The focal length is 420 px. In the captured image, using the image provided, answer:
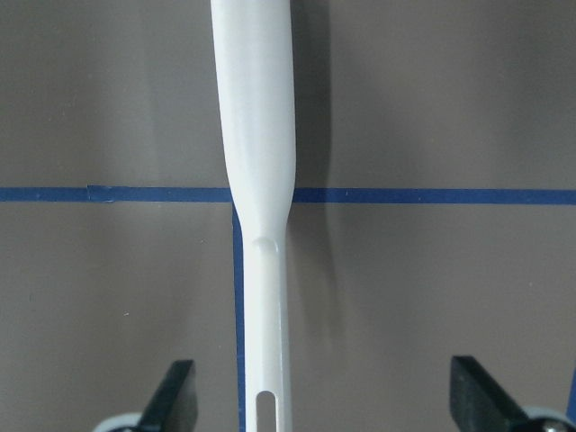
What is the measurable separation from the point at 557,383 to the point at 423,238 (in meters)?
0.15

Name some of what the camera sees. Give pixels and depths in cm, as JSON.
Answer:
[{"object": "handle", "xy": [256, 136], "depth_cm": 21.2}]

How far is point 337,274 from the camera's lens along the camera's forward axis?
28.5 centimetres

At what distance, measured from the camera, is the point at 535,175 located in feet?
0.87

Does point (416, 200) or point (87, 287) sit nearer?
point (416, 200)

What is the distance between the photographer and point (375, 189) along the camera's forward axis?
27.1cm

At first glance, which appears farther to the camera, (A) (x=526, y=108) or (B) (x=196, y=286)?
(B) (x=196, y=286)

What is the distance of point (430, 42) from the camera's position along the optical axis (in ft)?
0.82

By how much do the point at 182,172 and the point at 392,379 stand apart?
0.21 meters

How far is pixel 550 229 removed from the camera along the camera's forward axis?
0.27 metres

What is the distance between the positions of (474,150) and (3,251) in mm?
327

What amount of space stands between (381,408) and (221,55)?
265mm

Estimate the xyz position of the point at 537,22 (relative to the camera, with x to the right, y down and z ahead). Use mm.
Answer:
(144, -113, 244)

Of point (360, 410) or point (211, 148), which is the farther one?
point (360, 410)

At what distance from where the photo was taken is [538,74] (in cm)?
25.1

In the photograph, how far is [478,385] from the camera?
124mm

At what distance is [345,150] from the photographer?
0.873ft

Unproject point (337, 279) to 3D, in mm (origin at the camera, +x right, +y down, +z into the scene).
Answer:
(30, 46, 286)
